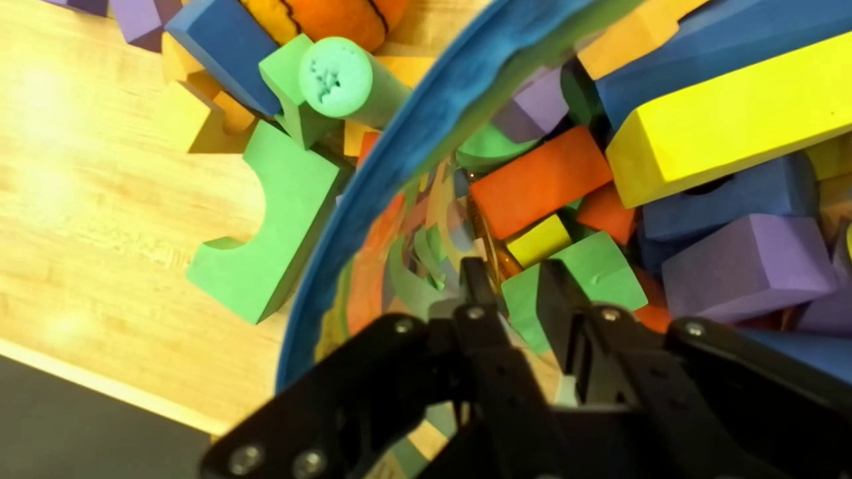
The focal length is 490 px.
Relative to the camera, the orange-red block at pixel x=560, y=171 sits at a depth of 28.0 cm.
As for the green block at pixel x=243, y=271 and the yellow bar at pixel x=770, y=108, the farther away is the green block.
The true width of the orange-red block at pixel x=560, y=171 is 3.7 cm.
